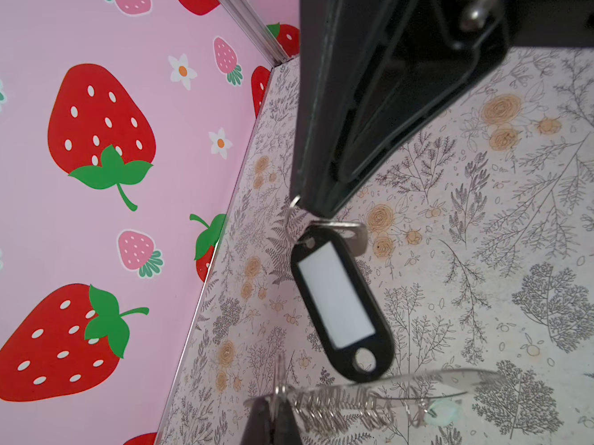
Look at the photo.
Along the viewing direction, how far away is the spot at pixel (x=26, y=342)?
16.0 inches

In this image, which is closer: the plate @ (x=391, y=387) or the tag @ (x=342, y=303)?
the tag

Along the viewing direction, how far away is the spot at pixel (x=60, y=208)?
17.5 inches

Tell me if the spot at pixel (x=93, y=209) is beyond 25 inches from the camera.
no

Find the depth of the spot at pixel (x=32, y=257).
16.3 inches

